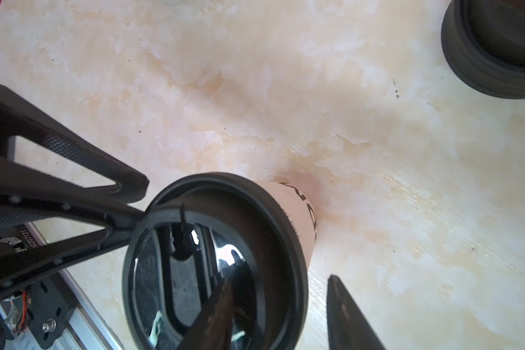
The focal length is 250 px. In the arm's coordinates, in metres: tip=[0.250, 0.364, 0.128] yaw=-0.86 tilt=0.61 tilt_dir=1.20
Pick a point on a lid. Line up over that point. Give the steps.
Lid: pixel (266, 228)
Going straight down, the gripper lands at: (277, 293)
Error right in the image ≈ -0.006 m
Error up in the image ≈ 0.022 m
Image right, in the arm's axes = (cos(yaw), sin(yaw)) = (cos(-0.86), sin(-0.86)) = (0.652, -0.758)
Image up, in the arm's axes = (-sin(yaw), cos(yaw)) = (0.758, 0.652)
Move = error right * image right + error up * image up = -0.006 * (0.652, -0.758) + 0.022 * (0.758, 0.652) = (0.013, 0.019) m
New position = tip + move = (0.250, 0.364) + (0.013, 0.019) = (0.263, 0.383) m
Length of the move = sqrt(0.013^2 + 0.019^2) = 0.023 m
Lined up already (within 0.02 m)? 0.023 >= 0.02, so no
